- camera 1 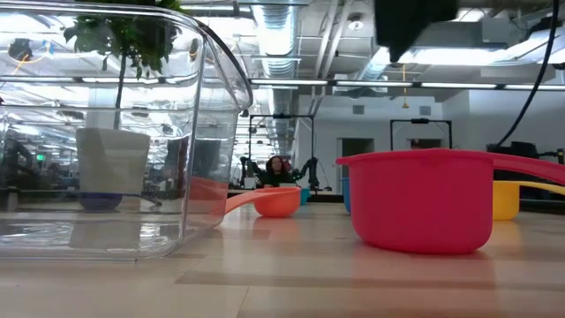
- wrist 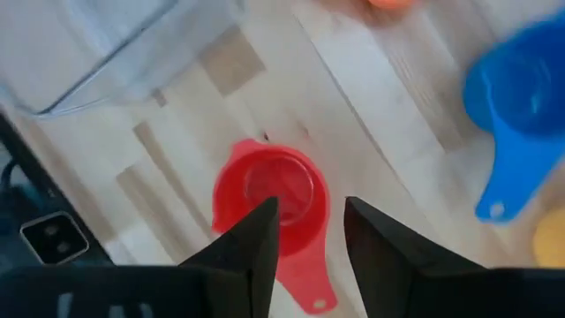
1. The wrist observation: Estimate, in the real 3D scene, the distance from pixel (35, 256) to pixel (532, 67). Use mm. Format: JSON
{"answer_mm": 418}
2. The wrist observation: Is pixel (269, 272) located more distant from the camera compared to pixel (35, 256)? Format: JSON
{"answer": false}
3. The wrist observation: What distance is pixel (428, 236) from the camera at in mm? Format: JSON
{"answer_mm": 249}
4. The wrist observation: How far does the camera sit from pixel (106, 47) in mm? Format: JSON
{"answer_mm": 254}
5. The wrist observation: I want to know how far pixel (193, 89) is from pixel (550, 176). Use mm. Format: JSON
{"answer_mm": 309}
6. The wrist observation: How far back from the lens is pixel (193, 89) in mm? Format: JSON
{"answer_mm": 252}
